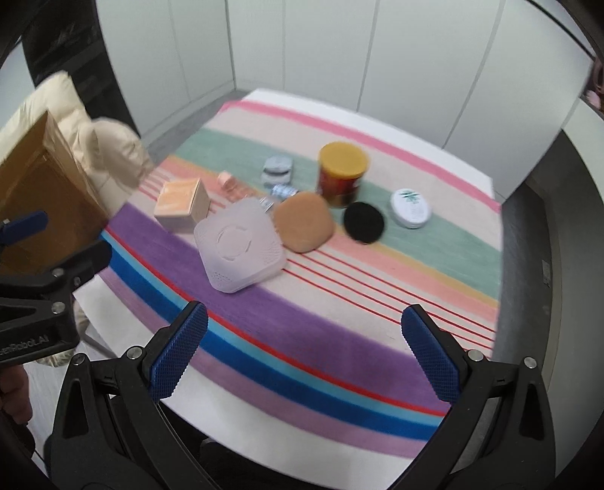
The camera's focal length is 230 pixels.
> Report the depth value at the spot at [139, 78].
28.7 in
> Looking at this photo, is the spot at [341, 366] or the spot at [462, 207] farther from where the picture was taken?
the spot at [462, 207]
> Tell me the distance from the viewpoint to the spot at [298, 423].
6.6 in
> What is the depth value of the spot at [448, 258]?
10.1 in
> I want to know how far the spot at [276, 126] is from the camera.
14.6 in
